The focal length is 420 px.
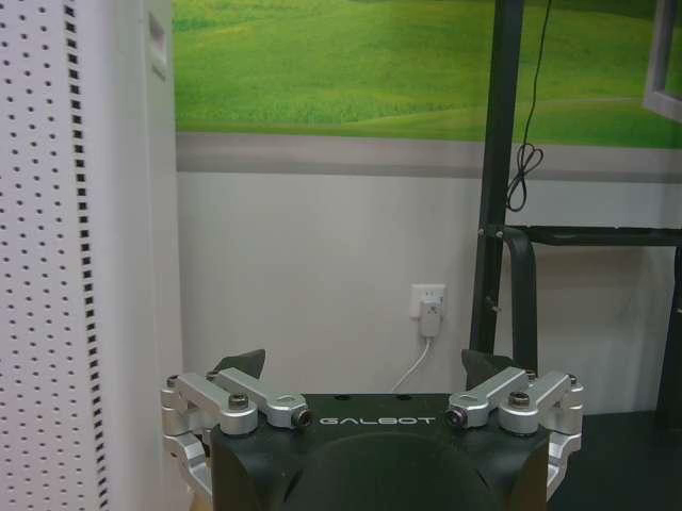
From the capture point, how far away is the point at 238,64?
889mm

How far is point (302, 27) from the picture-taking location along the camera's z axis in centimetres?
89.1

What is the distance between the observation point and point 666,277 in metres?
1.089

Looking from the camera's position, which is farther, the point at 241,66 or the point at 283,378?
the point at 283,378

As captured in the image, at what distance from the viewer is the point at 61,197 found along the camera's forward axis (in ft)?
1.332

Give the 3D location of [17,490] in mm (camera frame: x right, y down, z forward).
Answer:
(-349, 245, 447)

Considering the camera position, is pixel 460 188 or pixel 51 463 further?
pixel 460 188

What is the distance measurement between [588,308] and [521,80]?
23.52 inches

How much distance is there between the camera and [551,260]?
3.433 feet

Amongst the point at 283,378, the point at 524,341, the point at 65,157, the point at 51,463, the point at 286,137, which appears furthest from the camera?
the point at 283,378

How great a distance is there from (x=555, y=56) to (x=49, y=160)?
3.381ft

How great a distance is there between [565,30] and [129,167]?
0.994m

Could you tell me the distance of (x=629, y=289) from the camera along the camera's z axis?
3.556ft

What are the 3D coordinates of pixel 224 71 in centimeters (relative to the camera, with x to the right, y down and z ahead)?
(-25.2, -40.6, 88.8)

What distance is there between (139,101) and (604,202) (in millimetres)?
1047

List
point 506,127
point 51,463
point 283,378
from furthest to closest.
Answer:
point 283,378
point 506,127
point 51,463

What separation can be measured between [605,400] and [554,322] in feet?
0.940

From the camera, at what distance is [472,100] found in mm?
958

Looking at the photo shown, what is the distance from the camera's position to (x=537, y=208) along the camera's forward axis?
102.0cm

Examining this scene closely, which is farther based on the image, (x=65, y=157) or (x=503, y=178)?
(x=503, y=178)

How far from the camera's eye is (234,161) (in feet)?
3.023

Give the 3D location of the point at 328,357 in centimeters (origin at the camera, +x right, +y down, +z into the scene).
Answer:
(-3.4, 23.2, 102.2)

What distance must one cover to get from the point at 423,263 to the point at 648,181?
0.609m
